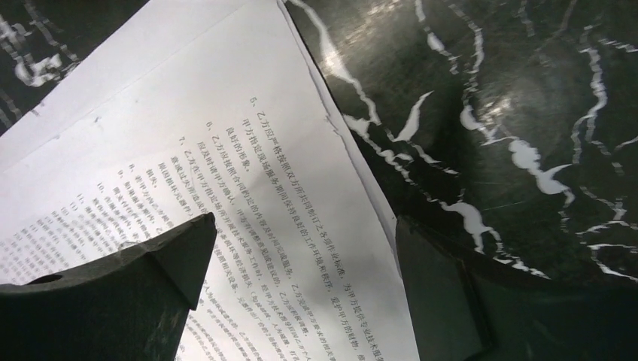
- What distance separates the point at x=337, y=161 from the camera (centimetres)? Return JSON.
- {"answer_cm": 14.9}
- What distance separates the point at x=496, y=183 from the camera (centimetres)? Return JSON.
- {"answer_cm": 13.7}
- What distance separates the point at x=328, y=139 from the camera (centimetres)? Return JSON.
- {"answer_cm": 14.6}
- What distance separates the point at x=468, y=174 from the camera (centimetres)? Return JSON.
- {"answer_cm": 13.8}
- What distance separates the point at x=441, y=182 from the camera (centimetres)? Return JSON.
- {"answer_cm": 14.2}
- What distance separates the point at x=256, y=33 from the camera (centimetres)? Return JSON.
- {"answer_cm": 13.7}
